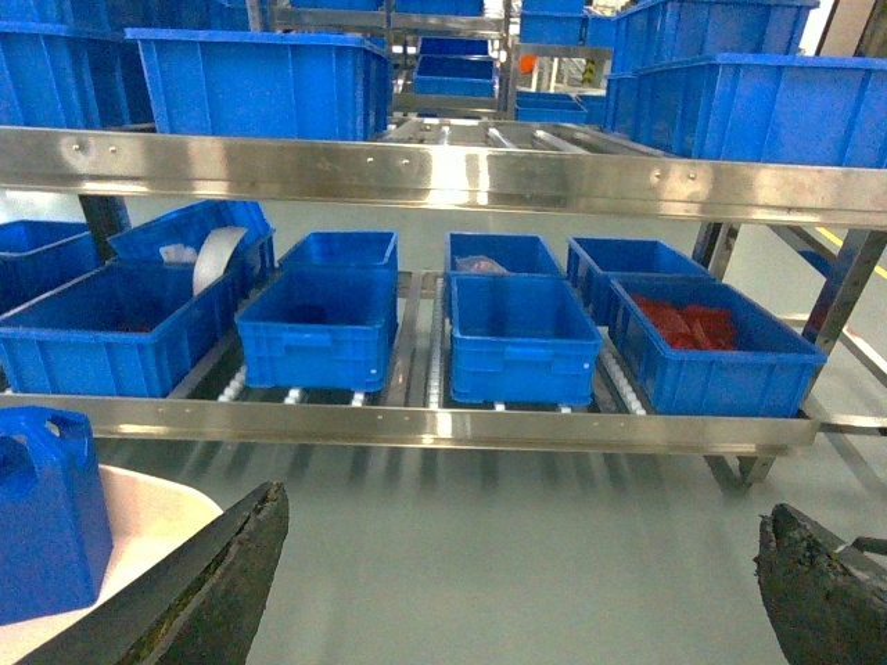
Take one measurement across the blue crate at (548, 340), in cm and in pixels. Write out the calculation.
Actual span: about 31.4 cm
Endpoints: (452, 338), (600, 342)
Span in pixels = sqrt((600 - 452)^2 + (342 - 338)^2) = 148 px
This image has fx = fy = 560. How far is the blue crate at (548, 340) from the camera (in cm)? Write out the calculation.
Distance = focal length * actual span / span in pixels = 560 * 31.4 / 148 = 118.8 cm
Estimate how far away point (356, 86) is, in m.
0.881
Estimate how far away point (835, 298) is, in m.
1.216
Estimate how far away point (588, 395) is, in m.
1.233
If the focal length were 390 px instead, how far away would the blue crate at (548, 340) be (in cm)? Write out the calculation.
Distance = focal length * actual span / span in pixels = 390 * 31.4 / 148 = 82.7 cm
